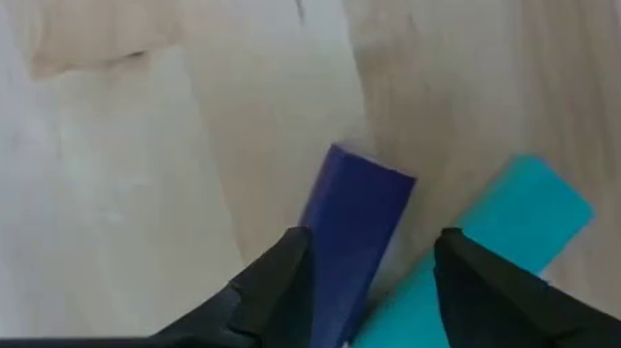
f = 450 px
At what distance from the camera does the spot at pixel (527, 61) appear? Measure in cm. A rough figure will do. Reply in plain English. In camera coordinates, the spot at pixel (527, 61) has a depth of 12 centimeters.
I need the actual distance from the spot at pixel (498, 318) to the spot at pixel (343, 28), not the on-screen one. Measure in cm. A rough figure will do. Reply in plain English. The distance of the spot at pixel (498, 318) from the spot at pixel (343, 28) is about 8 centimeters.
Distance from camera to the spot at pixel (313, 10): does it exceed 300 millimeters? No
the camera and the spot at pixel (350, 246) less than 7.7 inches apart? Yes
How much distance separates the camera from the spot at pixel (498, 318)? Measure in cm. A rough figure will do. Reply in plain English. The range from the camera to the spot at pixel (498, 318) is 7 centimeters.
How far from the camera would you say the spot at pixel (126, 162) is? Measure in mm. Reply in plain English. The z-distance from the camera to the spot at pixel (126, 162) is 130 millimeters.
